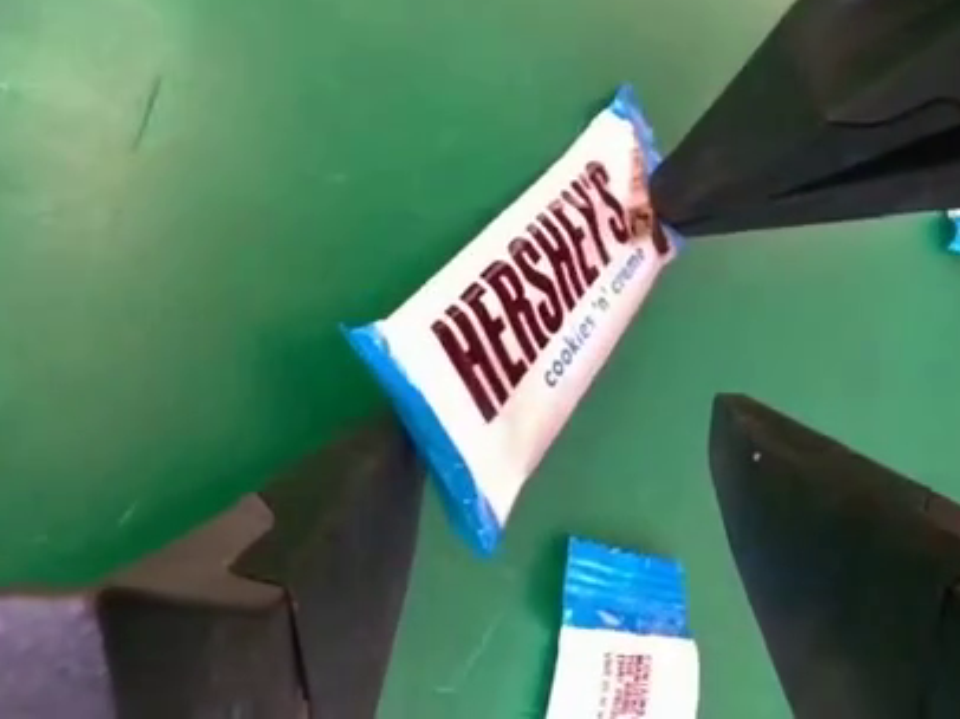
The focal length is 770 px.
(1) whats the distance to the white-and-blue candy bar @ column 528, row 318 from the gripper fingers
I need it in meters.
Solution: 0.018
